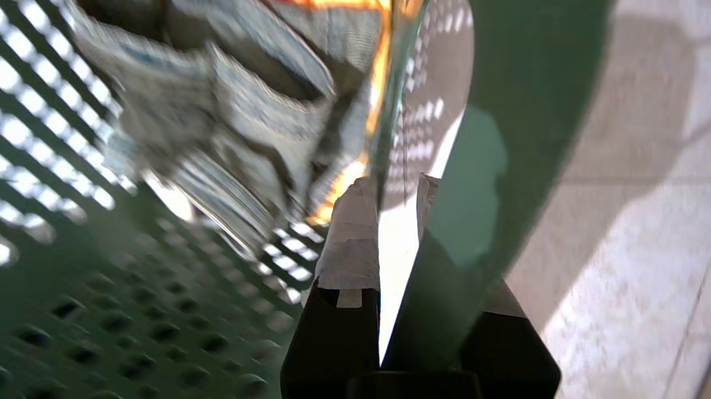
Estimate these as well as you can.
As far as I can tell, the spot at x=599, y=231 is 40.1 cm from the camera.
The spot at x=591, y=394 is farther from the camera than the spot at x=706, y=135 by 13.3 cm.
The z-distance from the camera to the spot at x=632, y=376 is 46.2 cm.
Seen from the camera, the spot at x=609, y=299 lies further off than the spot at x=707, y=144 by about 7.7 cm.
